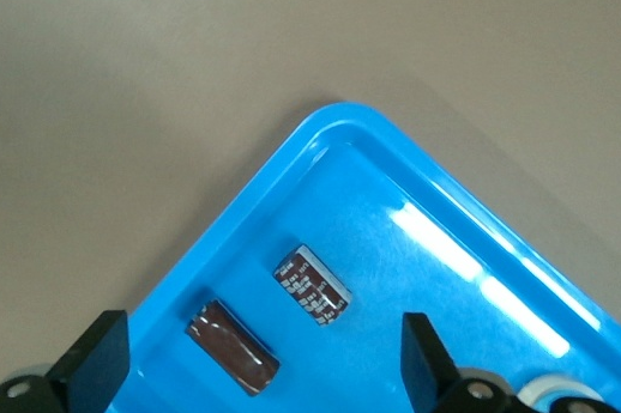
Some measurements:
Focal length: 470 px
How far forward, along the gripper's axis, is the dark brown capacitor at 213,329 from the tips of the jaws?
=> Approx. 12cm
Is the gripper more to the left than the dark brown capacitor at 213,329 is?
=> No
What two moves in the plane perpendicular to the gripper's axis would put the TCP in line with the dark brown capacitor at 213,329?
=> Left: 4cm, down: 5cm
